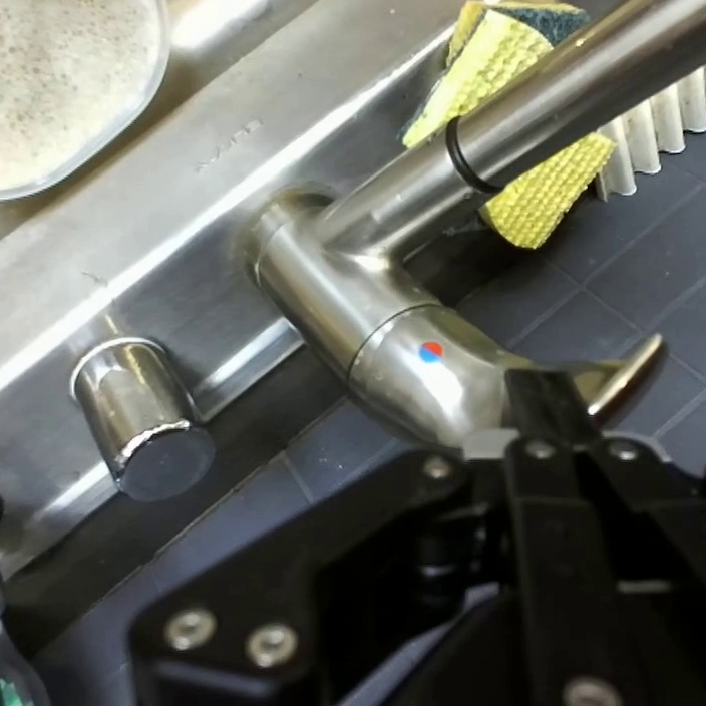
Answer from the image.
Input: Please work out how wide the short metal cylinder at <138, 415> is. [cm] Roughly is fine. Answer in JSON.
Output: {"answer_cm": 4}
Input: Tell me which of the spout at <570, 89> and the short metal cylinder at <138, 415> sits nearer to the lens. Answer in JSON.
Output: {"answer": "spout"}
